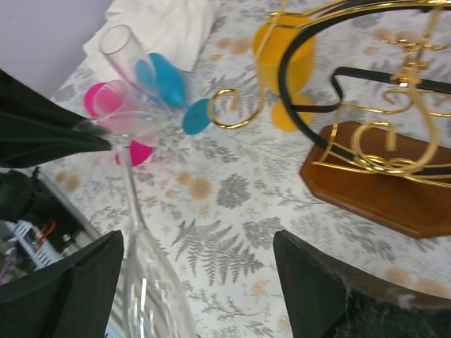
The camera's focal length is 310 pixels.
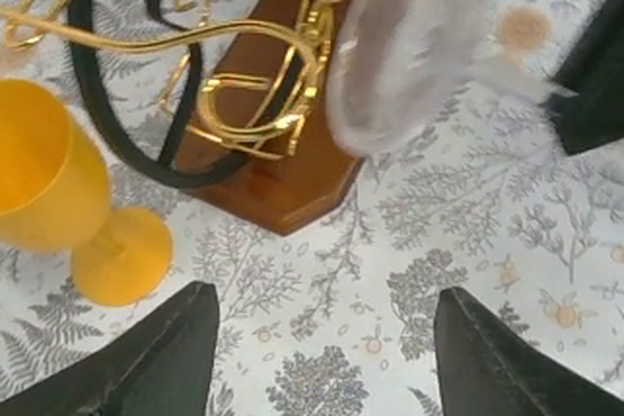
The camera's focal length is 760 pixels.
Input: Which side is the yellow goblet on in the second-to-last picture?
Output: Right
